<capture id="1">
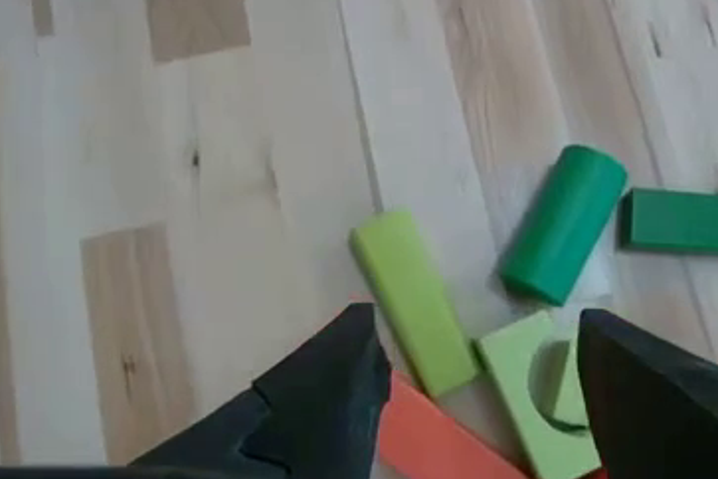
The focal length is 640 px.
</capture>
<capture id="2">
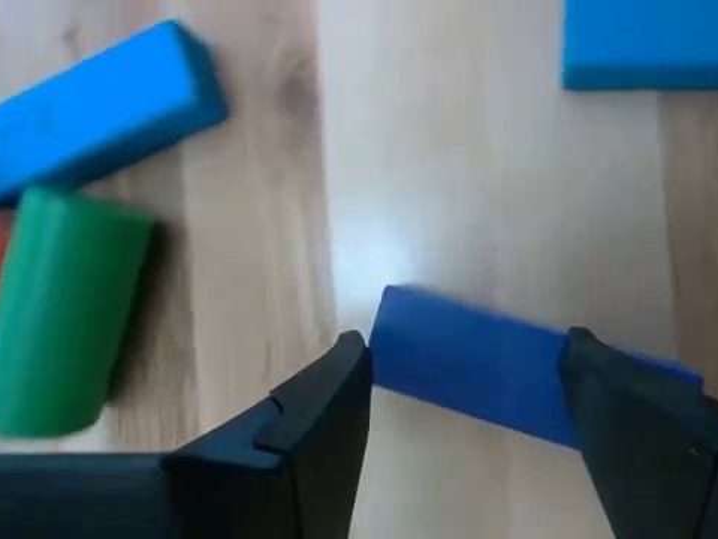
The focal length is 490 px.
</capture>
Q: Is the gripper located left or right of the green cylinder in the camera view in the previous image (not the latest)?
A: left
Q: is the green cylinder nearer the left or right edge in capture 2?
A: left
